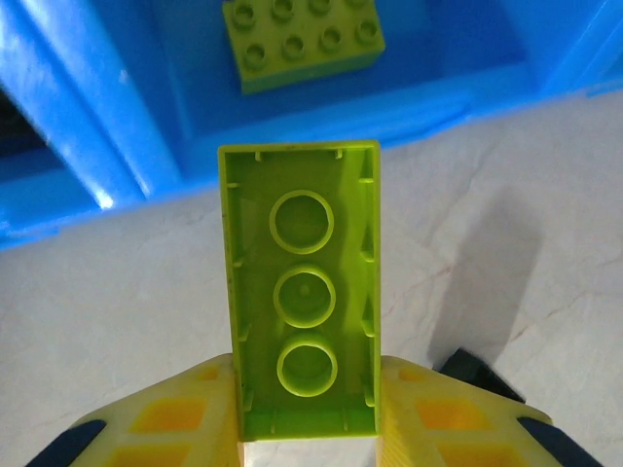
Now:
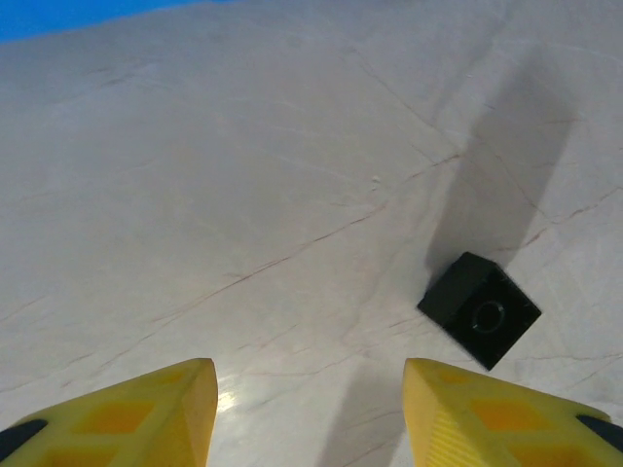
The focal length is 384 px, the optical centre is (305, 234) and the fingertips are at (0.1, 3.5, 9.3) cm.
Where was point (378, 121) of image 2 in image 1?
[384, 245]
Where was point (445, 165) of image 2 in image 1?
[439, 277]
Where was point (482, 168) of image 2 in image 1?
[469, 279]
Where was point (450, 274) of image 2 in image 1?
[448, 365]
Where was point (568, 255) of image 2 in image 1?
[551, 348]
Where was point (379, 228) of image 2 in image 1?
[387, 328]
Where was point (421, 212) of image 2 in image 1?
[422, 315]
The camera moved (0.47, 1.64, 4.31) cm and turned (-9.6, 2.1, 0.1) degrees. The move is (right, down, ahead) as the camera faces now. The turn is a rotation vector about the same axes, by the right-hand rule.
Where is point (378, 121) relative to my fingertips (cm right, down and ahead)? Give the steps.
Same point in image 1: (384, 245)
Lens distortion: small
Corrected for the turn = (384, 245) rotated by (9.6, -2.1, -0.1) degrees = (370, 180)
Parallax in y = 180 − 121 = 59 px
Pixels from centre = 180 − 234 = -54 px
Depth = (focal length × move down − pixels from centre × move ahead) / parallax = (384 × 1.64 − (-54) × 4.31) / 59 = (629.76 − (-232.74)) / 59 = 862.5 / 59 = 14.6 cm
Right of the camera = (x − centre x) × depth / focal length = (378 − 305) × 14.6 / 384 = 2.8 cm
Down from the camera = (y − centre y) × depth / focal length = (121 − 234) × 14.6 / 384 = -4.3 cm
From the fingertips = (right, down, depth) − fingertips = (2.8, -4.3, 14.6) − (0.1, 3.5, 9.3) = (2.7, -7.8, 5.3) cm
Would closing now pinch that exact spot? no
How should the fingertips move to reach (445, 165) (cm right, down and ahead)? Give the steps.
Same point in image 1: (439, 277)
Lens distortion: small
Corrected for the turn = (439, 277) rotated by (9.6, -2.1, -0.1) degrees = (423, 212)
Parallax in y = 212 − 165 = 47 px
Pixels from centre = 212 − 234 = -22 px
Depth = (focal length × move down − pixels from centre × move ahead) / parallax = (384 × 1.64 − (-22) × 4.31) / 47 = (629.76 − (-94.82)) / 47 = 724.58 / 47 = 15.4 cm
Right of the camera = (x − centre x) × depth / focal length = (445 − 305) × 15.4 / 384 = 5.6 cm
Down from the camera = (y − centre y) × depth / focal length = (165 − 234) × 15.4 / 384 = -2.8 cm
From the fingertips = (right, down, depth) − fingertips = (5.6, -2.8, 15.4) − (0.1, 3.5, 9.3) = (5.5, -6.3, 6.1) cm
Would closing now pinch that exact spot? no
